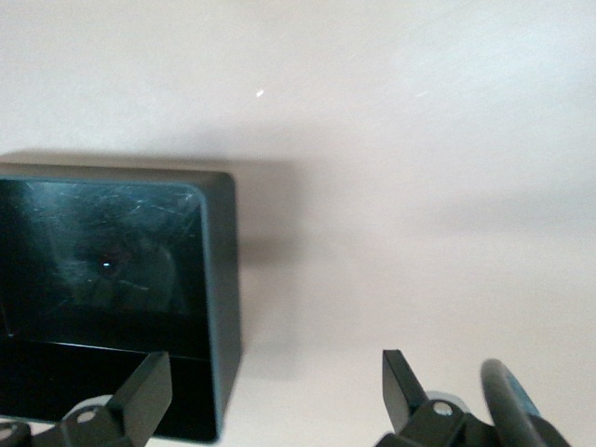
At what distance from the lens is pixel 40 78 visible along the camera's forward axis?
348mm

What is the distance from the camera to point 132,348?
1.311 feet

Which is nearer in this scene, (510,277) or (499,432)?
(499,432)

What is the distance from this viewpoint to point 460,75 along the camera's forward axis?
1.001ft

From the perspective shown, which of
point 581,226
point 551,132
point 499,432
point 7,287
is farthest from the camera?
point 7,287

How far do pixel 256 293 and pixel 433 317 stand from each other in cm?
18.9

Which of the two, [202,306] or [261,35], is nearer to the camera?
[261,35]

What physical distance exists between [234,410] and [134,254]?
0.23m

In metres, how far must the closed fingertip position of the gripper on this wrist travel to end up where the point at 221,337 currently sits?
0.14

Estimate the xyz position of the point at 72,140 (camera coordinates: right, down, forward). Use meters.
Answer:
(-0.232, -0.086, 0.363)

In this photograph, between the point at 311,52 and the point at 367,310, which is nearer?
the point at 311,52

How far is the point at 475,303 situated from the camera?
1.199 feet

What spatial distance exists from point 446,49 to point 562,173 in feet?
0.49

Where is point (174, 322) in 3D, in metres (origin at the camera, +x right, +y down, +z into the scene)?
(-0.136, 0.105, 0.387)

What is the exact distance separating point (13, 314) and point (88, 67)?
0.29m

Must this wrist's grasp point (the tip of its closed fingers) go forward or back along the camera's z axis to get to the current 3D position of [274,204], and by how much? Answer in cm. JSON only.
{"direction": "forward", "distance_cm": 19.9}

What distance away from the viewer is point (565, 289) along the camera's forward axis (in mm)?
348

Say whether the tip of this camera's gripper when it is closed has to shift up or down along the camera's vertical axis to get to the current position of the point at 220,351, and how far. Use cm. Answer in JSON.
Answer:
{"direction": "down", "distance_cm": 4.3}

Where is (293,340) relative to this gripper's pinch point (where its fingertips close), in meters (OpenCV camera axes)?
(0.003, 0.071, 0.244)

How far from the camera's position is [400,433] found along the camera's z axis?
8.9cm

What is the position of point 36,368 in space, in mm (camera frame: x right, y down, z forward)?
(-274, 149, 371)

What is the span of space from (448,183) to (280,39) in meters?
0.20

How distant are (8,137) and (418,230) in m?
0.43

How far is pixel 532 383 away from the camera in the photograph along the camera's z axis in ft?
1.26

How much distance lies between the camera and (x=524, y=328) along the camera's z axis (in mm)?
366

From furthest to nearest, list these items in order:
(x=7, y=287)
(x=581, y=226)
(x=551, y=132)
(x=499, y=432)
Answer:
(x=7, y=287) > (x=581, y=226) > (x=551, y=132) > (x=499, y=432)

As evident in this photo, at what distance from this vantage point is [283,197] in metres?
0.36
